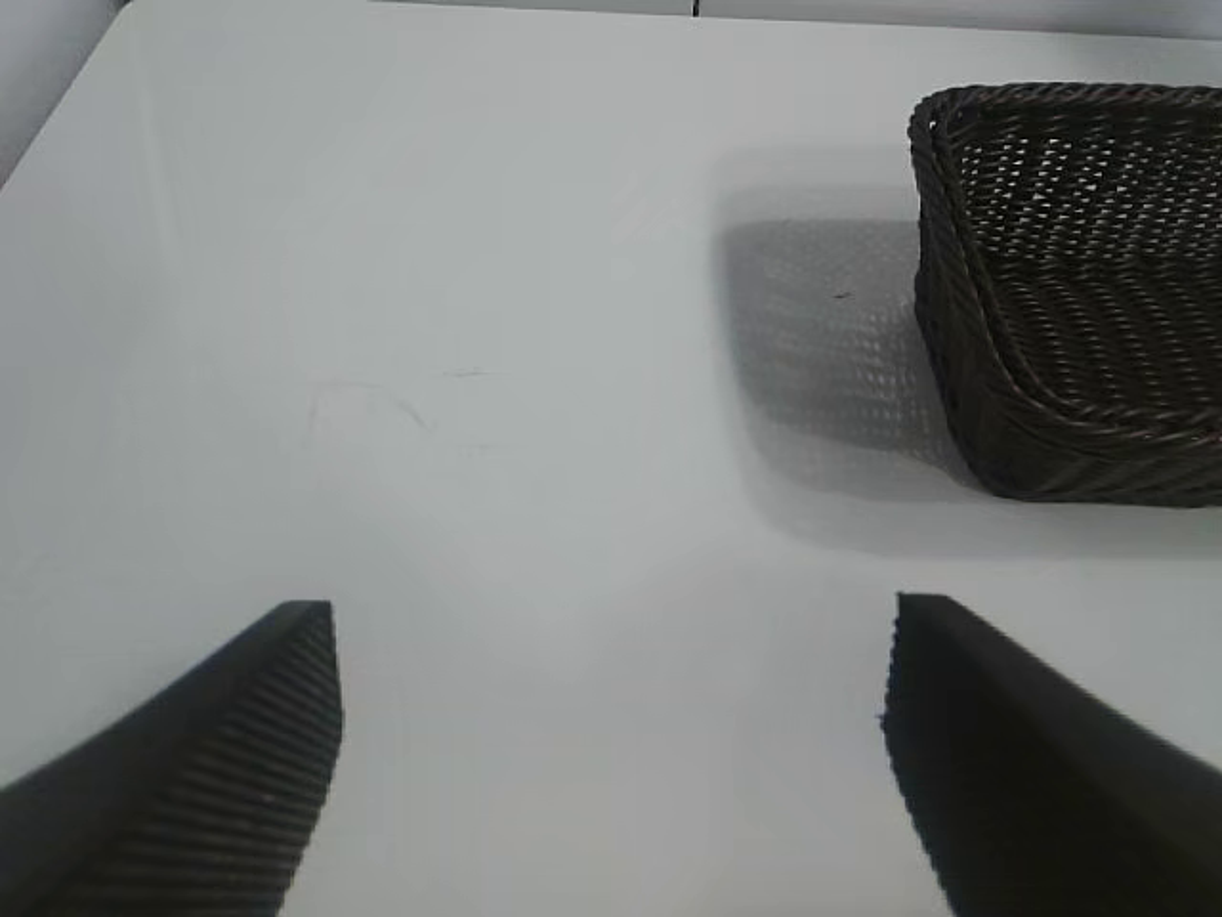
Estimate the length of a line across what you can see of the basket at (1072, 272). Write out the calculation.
Actual size ≈ 18.8 cm
Opposite edges: (1065, 85), (1065, 499)
Apparent size = 499 − 85 = 414 px
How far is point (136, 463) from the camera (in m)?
0.413
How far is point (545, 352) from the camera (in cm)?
46.8
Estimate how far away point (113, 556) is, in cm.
38.4
